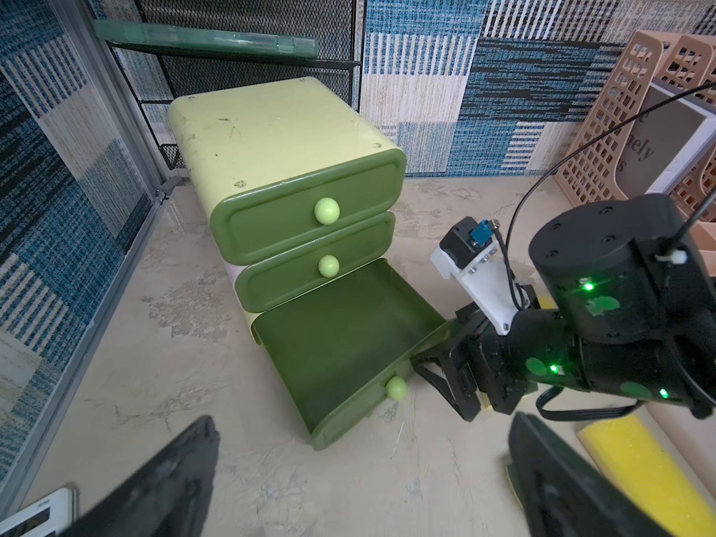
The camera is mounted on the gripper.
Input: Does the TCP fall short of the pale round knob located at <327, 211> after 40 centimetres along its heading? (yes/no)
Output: no
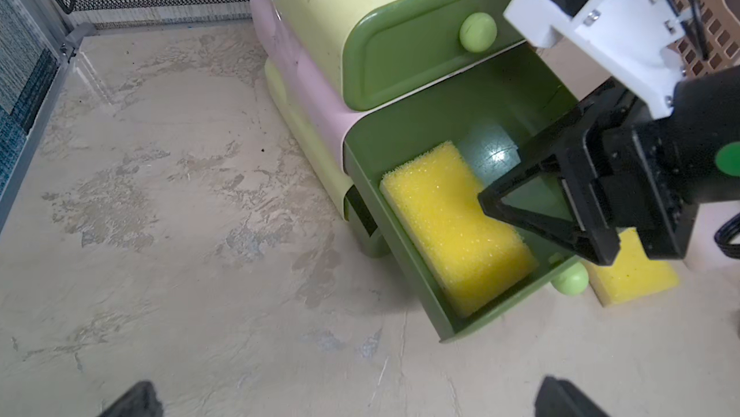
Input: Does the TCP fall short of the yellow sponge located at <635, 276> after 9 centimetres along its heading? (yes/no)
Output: yes
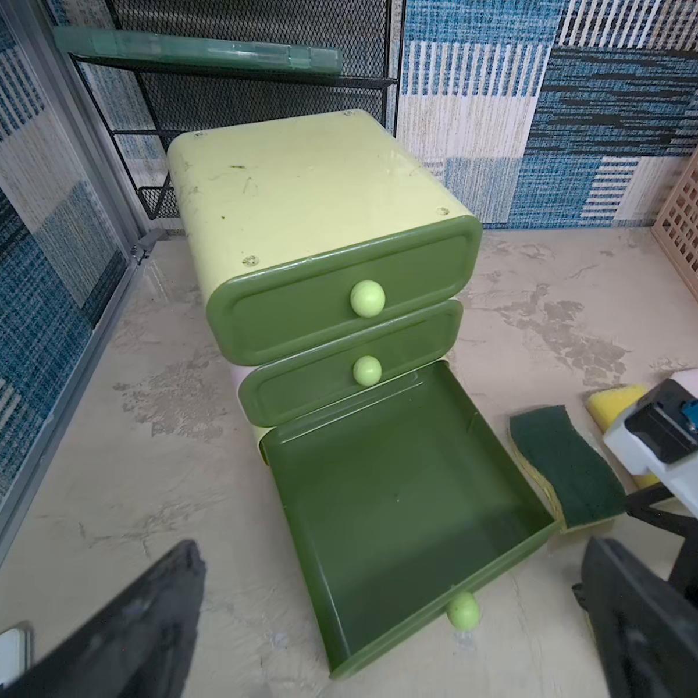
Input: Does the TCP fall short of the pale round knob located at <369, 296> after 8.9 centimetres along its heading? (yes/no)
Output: yes
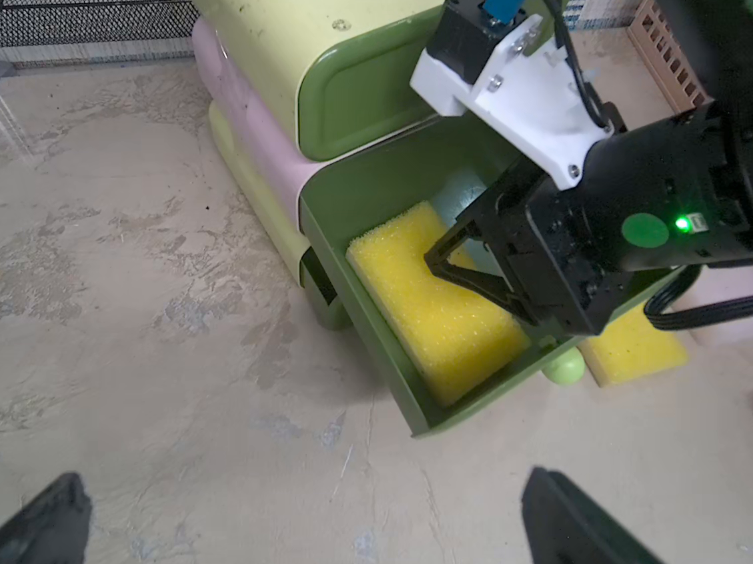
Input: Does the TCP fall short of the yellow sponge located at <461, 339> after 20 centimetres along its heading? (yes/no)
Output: no
